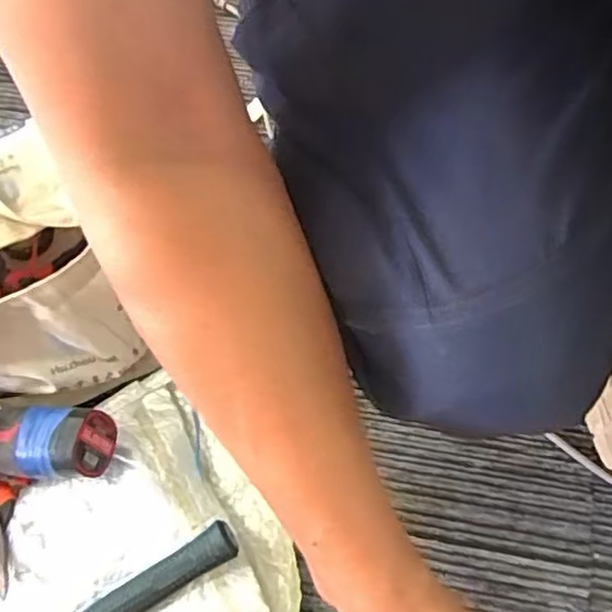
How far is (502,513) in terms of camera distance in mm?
518

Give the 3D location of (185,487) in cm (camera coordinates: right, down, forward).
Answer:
(-9.5, 14.5, 52.3)

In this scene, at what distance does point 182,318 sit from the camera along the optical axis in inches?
10.13

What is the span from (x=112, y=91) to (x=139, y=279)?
7.0cm

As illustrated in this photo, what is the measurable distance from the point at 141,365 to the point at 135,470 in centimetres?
10.6

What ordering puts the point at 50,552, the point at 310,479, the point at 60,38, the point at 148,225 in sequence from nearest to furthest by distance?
the point at 60,38
the point at 148,225
the point at 310,479
the point at 50,552

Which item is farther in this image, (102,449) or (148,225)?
(102,449)

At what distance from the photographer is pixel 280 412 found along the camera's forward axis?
263 mm

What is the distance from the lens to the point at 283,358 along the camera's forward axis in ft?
0.877

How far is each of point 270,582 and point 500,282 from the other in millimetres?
371

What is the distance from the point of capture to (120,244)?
0.246 metres

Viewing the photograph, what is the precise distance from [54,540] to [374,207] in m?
0.395

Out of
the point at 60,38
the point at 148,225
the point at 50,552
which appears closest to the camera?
the point at 60,38

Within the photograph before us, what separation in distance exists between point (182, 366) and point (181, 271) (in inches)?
1.74

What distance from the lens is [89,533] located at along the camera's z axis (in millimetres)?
510

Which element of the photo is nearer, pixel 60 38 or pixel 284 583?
pixel 60 38

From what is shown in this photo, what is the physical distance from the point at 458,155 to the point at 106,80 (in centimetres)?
13.8

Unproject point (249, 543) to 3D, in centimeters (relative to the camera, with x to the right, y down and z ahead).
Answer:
(-4.5, 19.4, 53.2)

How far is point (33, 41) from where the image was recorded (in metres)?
0.214

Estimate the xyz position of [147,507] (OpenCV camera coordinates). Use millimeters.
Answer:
(-122, 157, 513)

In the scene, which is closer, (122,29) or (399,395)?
(122,29)

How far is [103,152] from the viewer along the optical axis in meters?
0.235

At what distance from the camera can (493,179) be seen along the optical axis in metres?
0.254
